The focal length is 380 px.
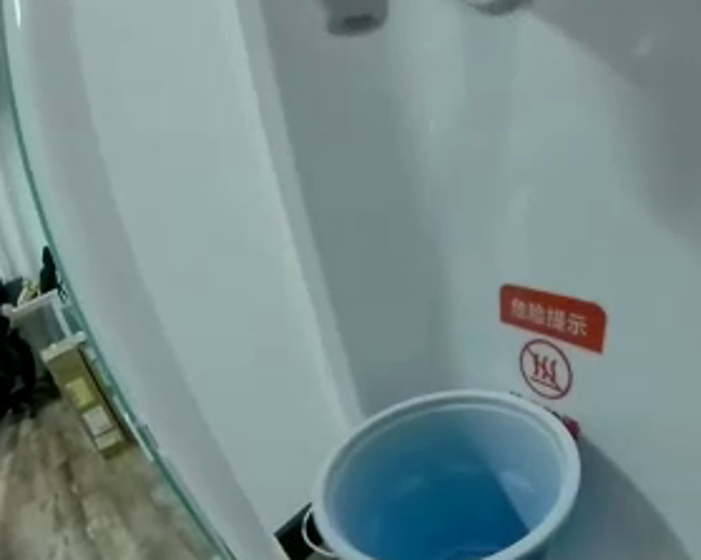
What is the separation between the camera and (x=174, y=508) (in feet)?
2.972

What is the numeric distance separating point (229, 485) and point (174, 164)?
1.664ft

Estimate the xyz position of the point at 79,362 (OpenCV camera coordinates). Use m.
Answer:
(-1.057, 0.249, 1.334)

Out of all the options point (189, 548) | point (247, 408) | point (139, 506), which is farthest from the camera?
point (139, 506)

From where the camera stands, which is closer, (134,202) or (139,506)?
(134,202)

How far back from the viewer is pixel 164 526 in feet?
2.752

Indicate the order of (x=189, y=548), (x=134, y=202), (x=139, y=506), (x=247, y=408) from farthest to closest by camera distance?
(x=139, y=506) > (x=189, y=548) > (x=247, y=408) > (x=134, y=202)

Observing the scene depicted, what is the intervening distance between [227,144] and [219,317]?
0.267m

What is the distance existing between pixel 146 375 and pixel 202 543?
1.752 feet

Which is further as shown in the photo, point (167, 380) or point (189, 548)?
point (189, 548)

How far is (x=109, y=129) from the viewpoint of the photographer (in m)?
0.492

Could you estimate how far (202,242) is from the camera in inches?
22.80

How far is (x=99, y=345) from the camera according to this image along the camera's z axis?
0.471 meters

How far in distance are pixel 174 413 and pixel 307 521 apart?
0.343 metres

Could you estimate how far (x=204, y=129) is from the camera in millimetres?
586

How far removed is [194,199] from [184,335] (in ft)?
0.647

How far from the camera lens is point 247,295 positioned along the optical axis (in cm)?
63.0

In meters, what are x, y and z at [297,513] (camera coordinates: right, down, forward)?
(-0.118, 0.445, 0.647)

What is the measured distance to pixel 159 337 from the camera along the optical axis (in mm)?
526

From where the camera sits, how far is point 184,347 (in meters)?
0.551

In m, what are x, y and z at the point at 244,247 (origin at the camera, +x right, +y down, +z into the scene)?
(-0.167, -0.055, 0.629)

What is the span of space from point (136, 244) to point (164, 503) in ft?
2.762
